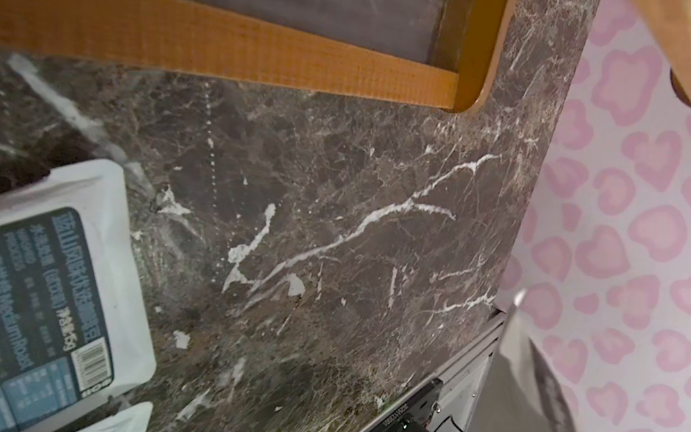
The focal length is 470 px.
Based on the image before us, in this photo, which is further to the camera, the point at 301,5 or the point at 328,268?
the point at 328,268

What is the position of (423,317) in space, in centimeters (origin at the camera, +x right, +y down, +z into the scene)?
(7.8, 9.4, 44.5)

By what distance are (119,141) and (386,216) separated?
0.18m

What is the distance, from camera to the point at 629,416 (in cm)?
60.6

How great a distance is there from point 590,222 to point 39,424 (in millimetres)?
638

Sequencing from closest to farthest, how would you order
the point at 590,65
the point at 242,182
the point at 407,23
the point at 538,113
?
the point at 242,182 < the point at 407,23 < the point at 538,113 < the point at 590,65

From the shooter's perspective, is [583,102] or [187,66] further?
[583,102]

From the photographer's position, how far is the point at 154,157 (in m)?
0.20

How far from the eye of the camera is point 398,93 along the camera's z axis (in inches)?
10.11

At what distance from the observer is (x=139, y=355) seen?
0.21 m

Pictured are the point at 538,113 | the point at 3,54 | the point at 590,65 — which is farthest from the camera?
the point at 590,65

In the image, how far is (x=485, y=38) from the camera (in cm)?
27.8

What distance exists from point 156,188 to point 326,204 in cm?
9.9

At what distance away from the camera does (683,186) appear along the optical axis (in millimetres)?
540

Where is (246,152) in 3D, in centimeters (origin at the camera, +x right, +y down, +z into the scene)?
(-4.1, -2.4, 22.5)

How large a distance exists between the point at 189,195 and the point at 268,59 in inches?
2.45

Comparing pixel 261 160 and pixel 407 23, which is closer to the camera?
pixel 261 160

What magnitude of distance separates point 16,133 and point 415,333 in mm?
351

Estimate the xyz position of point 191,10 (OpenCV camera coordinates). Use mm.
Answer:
(-44, -56, 163)

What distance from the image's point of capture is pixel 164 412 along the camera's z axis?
0.24 metres

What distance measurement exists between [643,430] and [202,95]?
0.72 m

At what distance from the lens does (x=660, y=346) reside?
1.871 feet

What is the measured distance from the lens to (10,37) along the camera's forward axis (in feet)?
0.44
